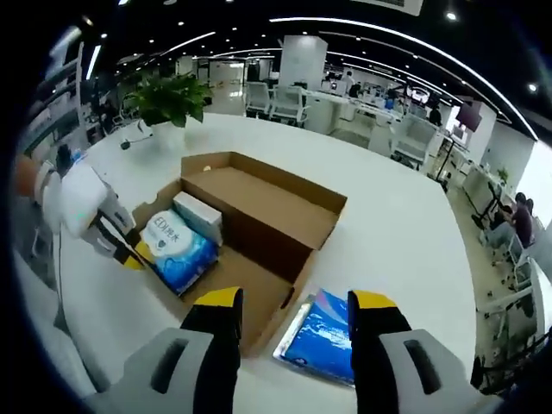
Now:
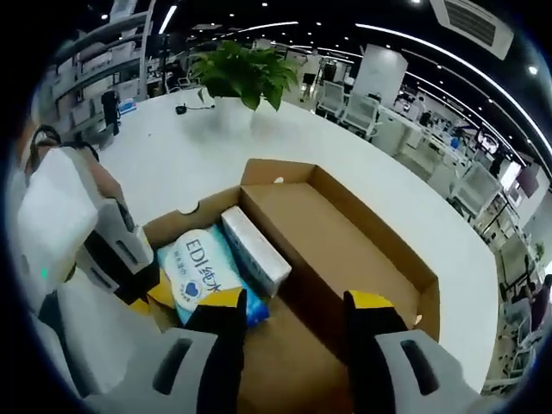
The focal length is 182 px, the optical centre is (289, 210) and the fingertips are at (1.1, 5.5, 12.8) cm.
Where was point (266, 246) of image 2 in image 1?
[203, 206]
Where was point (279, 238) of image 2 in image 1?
[213, 200]
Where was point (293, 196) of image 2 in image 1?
[221, 176]
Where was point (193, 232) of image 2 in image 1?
[157, 214]
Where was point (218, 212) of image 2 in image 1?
[171, 198]
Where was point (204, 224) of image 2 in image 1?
[164, 209]
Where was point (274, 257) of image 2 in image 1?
[210, 211]
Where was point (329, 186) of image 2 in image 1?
[246, 164]
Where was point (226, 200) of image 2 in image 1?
[174, 188]
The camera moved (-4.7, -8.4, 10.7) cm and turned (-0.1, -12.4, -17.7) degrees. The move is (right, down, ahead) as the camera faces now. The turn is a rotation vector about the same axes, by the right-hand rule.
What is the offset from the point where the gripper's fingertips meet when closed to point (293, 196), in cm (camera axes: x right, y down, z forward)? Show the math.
Same point in image 1: (221, 176)
Lens distortion: too large to triangulate
Depth by eye: about 27.6 cm
Right of the camera = (x - centre x) * depth / focal length = (293 - 289) * 27.6 / 182 = 0.6 cm
Down from the camera = (y - centre y) * depth / focal length = (196 - 210) * 27.6 / 182 = -2.1 cm
Offset = (right, down, depth) - fingertips = (0.6, -2.1, 27.6) - (1.1, 5.5, 12.8) = (-0.5, -7.6, 14.8) cm
Between the fingers? no
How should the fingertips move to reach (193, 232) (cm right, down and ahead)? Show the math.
Same point in image 1: (157, 214)
Lens distortion: too large to triangulate
Depth by eye: about 20.5 cm
Right of the camera: about -12.0 cm
Down from the camera: about 2.7 cm
Offset = (right, down, depth) - fingertips = (-12.0, 2.7, 20.5) - (1.1, 5.5, 12.8) = (-13.1, -2.8, 7.7) cm
Between the fingers? no
